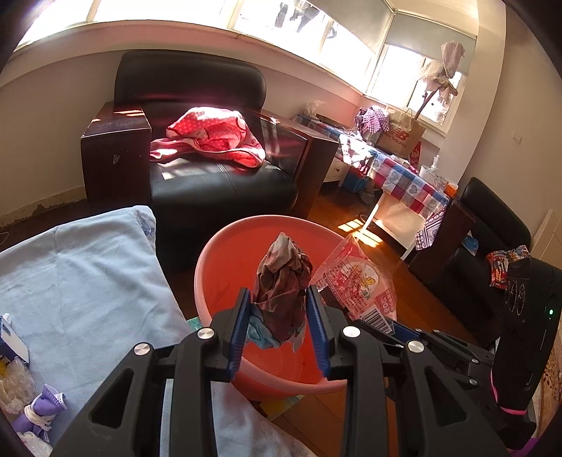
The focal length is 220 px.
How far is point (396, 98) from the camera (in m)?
1.577
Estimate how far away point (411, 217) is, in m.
1.218
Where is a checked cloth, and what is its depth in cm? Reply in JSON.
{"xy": [404, 175], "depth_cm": 113.1}
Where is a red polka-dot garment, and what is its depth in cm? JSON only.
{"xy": [210, 135], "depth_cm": 75.5}
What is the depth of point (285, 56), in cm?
105.7
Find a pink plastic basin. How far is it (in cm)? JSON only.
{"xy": [225, 243], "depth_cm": 24.1}
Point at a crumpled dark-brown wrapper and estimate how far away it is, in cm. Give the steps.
Location: (282, 280)
Endpoints: (252, 288), (305, 294)
Size in pixels = sqrt((305 - 252)^2 + (294 - 288)^2) = 53 px
Actual size ≈ 2.9 cm
Distance = focal length * actual size / size in pixels = 220 * 2.9 / 53 = 12.0 cm
